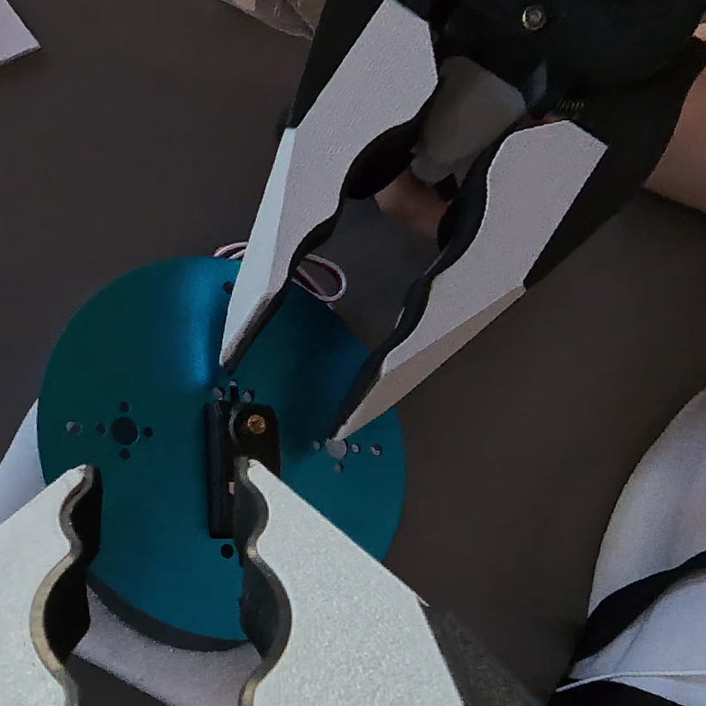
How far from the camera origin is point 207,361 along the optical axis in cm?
21.4

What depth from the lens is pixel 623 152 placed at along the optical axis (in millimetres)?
227

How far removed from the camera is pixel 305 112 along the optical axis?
210 millimetres

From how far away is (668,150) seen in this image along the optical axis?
0.40 metres

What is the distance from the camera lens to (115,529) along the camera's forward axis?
0.18m

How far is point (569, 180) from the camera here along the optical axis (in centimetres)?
22.3

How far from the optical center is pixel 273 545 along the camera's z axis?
10.3cm

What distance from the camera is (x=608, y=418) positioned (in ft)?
1.19

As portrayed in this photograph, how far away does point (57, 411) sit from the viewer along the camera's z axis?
18.1cm
